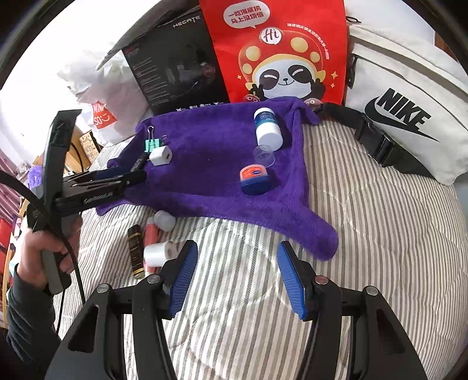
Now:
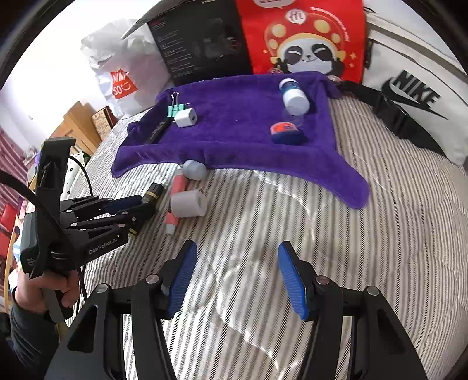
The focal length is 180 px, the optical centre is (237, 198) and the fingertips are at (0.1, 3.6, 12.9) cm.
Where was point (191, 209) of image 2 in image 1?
[161, 261]
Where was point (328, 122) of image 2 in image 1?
[300, 160]
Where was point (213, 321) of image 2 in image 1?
[189, 357]
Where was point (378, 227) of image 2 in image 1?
[347, 277]
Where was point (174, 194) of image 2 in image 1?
[146, 246]
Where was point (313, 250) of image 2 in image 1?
[275, 303]
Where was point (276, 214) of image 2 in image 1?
[242, 265]
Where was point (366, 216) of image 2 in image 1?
[333, 269]
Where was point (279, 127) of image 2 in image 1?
[247, 172]
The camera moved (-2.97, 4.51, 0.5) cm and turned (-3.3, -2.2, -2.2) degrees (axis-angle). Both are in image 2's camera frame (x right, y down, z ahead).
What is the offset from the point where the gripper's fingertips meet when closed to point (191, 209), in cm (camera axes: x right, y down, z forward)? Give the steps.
In image 1: (161, 261)
Lens distortion: too large to triangulate
Depth ≈ 17.8 cm
Right of the camera ≈ -4.7 cm
Down from the camera ≈ 1.1 cm
Offset = (right, down, depth) − fingertips = (-4.7, 1.1, 17.8) − (0.1, 3.6, 12.9) = (-4.8, -2.5, 4.9) cm
Is that point where the fingertips would close? no
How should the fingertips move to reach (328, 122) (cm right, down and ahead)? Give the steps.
In image 1: (300, 160)
Lens distortion: too large to triangulate
Depth ≈ 18.2 cm
Right of the camera ≈ 10.8 cm
Down from the camera ≈ -9.2 cm
Offset = (right, down, depth) − fingertips = (10.8, -9.2, 18.2) − (0.1, 3.6, 12.9) = (10.7, -12.8, 5.3) cm
Is that point where the fingertips would close? no
